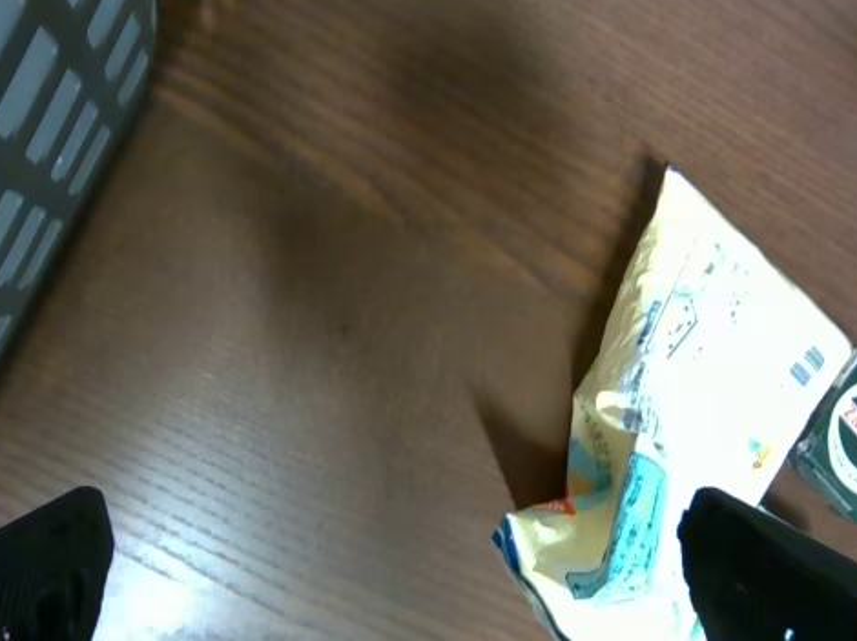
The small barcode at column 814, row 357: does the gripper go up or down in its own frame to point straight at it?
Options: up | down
down
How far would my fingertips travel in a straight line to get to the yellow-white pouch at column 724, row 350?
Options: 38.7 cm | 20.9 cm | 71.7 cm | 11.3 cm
20.9 cm
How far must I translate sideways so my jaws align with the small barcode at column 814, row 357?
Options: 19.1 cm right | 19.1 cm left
19.1 cm right
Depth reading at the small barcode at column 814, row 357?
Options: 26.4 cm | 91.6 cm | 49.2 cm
26.4 cm
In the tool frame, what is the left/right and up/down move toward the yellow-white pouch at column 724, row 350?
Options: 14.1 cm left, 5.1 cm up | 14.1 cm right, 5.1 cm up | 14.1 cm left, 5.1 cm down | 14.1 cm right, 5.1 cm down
14.1 cm right, 5.1 cm down
